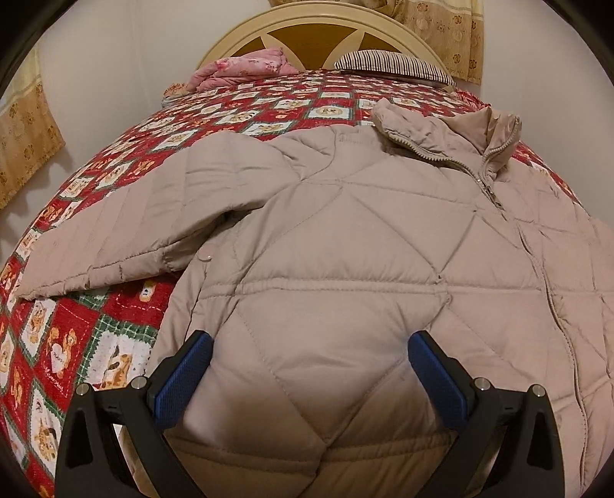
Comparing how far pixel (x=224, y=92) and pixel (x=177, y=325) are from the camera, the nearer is pixel (x=177, y=325).
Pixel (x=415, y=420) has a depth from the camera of 9.1 cm.
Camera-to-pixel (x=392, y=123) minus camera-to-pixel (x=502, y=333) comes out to 12.6 cm.
